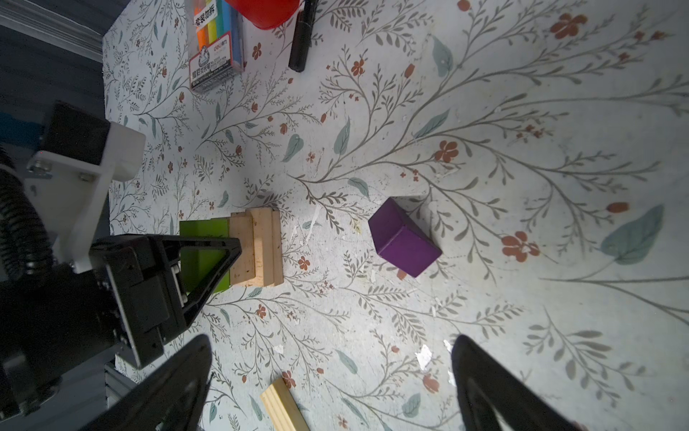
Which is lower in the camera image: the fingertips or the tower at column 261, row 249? The fingertips are lower in the camera image.
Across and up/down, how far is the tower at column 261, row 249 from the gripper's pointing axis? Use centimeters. Go 7.0 centimeters left and 5.6 centimeters down.
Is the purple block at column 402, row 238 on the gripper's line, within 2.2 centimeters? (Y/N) N
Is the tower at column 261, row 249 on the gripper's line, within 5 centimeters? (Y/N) N
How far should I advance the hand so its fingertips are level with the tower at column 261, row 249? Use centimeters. Still 14.0 centimeters.
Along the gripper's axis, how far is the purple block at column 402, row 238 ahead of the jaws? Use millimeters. 82 millimeters forward.
